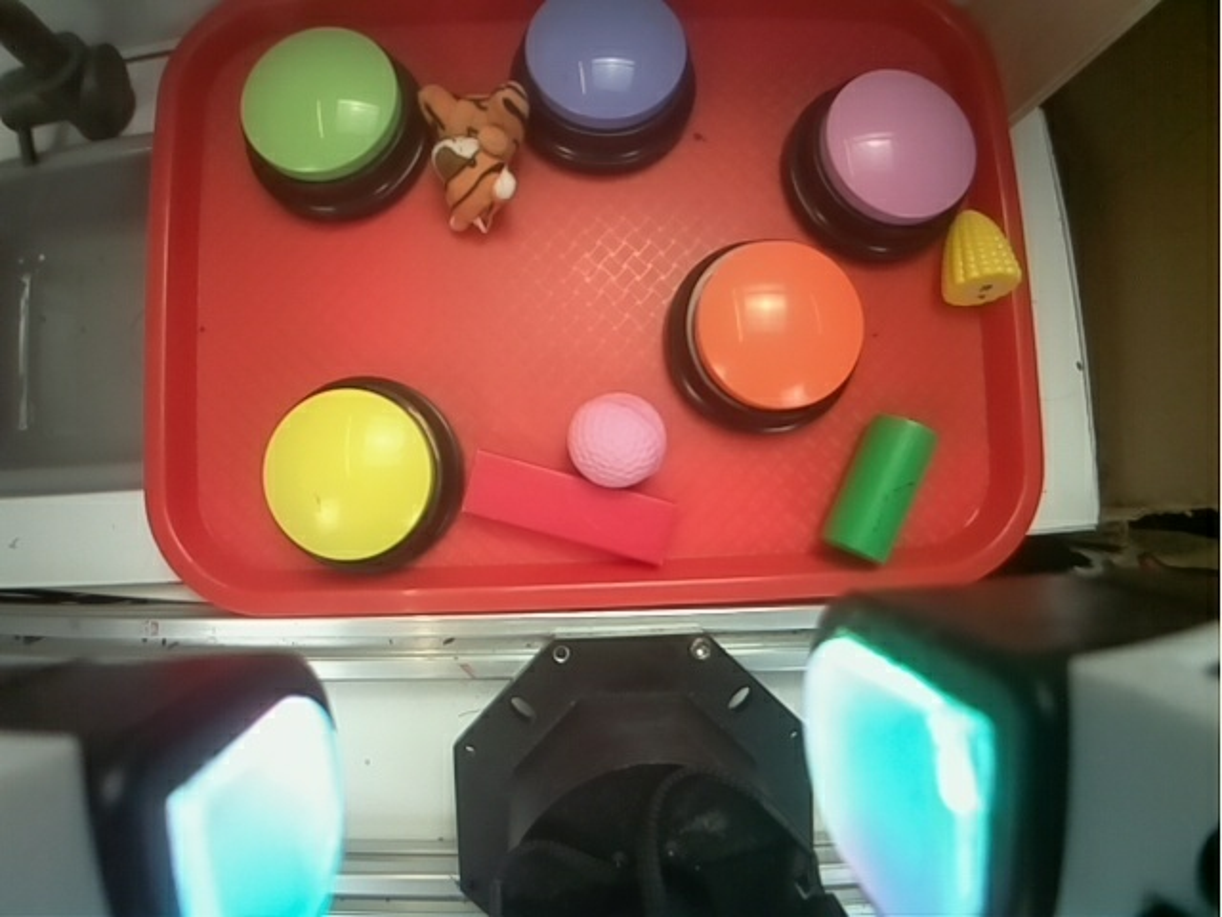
The yellow button at (350, 472) measures 7.2 centimetres across.
From where the picture was taken, the yellow button at (350, 472) is about 25.8 centimetres away.
The physical width of the orange button at (778, 306) comes out to 7.0 centimetres.
